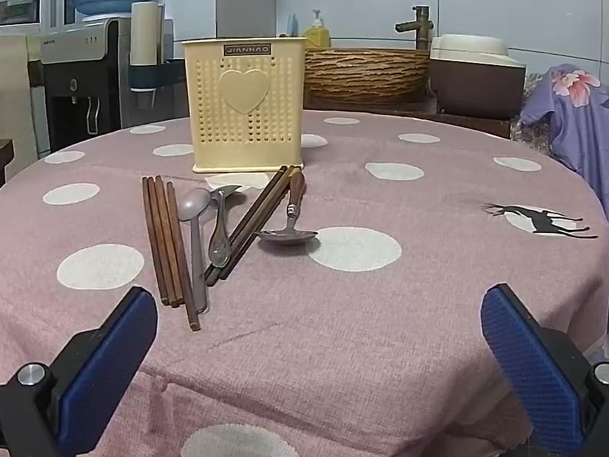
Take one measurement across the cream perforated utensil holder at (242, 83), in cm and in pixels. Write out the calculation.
Actual span: about 12.9 cm
Opposite edges: (189, 106), (301, 103)
Apparent span = sqrt((301 - 189)^2 + (106 - 103)^2) = 112 px
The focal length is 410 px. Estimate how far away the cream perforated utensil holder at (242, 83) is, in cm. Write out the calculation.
Distance = focal length * actual span / apparent span = 410 * 12.9 / 112 = 47.2 cm
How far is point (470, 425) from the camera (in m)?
0.19
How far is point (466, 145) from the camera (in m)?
0.61
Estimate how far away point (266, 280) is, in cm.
25.1
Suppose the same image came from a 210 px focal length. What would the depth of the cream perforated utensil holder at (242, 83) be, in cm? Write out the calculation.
Distance = focal length * actual span / apparent span = 210 * 12.9 / 112 = 24.2 cm
